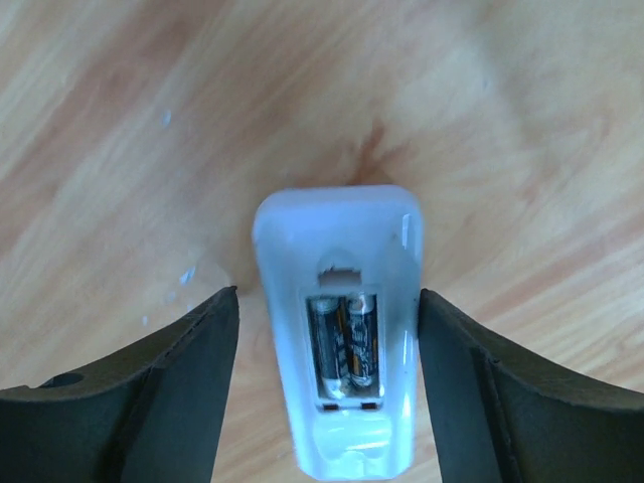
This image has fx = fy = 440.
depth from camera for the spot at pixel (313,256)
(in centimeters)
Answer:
12.6 cm
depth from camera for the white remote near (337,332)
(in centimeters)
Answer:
13.7 cm
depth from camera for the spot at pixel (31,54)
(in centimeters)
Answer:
11.6 cm
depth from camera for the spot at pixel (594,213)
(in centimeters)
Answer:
14.0 cm
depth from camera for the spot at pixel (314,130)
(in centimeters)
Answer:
12.7 cm
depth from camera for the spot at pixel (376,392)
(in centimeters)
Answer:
14.7 cm
